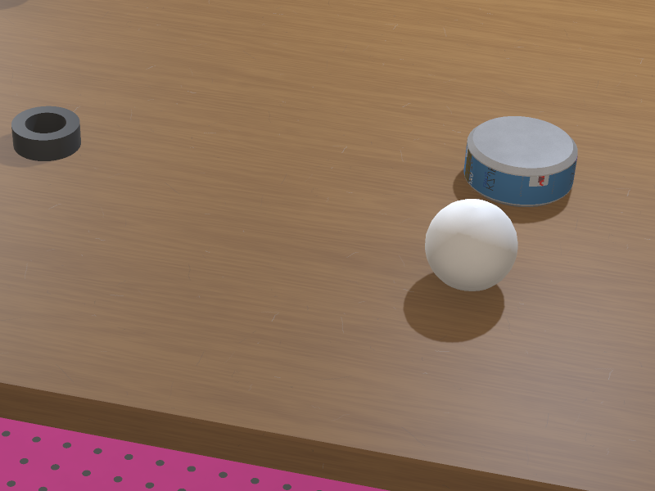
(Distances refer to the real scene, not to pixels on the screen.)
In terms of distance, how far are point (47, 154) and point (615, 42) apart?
537 millimetres

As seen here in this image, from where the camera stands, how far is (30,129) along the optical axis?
1.16 m

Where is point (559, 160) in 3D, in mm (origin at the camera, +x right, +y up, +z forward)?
(174, 64, 1101)

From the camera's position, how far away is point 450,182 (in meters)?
1.14

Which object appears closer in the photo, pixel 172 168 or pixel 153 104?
pixel 172 168

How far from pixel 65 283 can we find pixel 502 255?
30.0cm

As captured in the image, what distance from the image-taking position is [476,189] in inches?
44.06

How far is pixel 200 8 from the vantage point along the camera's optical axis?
53.71 inches

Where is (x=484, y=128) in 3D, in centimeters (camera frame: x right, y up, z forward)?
(12.1, 9.0, 113.6)

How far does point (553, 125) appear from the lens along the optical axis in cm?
114.4

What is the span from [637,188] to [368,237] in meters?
0.23

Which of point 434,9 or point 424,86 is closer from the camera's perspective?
point 424,86

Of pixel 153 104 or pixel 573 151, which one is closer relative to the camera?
pixel 573 151

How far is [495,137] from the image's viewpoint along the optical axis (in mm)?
1126

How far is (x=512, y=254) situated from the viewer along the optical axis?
99.4 centimetres

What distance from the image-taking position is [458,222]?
3.232 ft

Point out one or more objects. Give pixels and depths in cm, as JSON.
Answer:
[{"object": "ball", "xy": [471, 245], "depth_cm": 97.9}]

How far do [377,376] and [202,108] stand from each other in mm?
362
